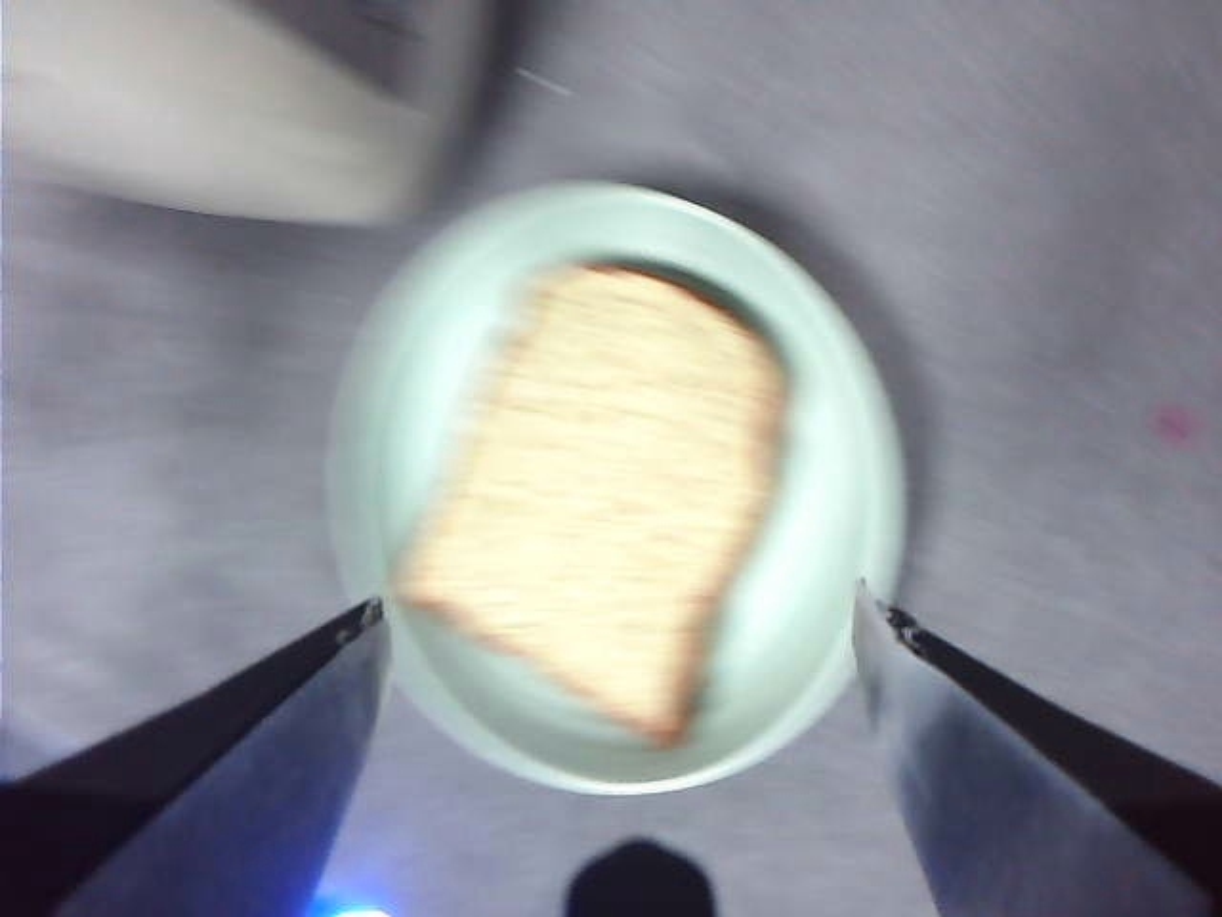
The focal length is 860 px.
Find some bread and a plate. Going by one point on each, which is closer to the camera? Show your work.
Bread: pixel (583, 539), depth ~ 29.3 cm
Plate: pixel (379, 488), depth ~ 33.0 cm
Depths: 29.3 < 33.0
Closer to the camera: bread
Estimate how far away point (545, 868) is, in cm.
31.6
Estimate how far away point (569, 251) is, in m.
0.304
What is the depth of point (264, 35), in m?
0.233
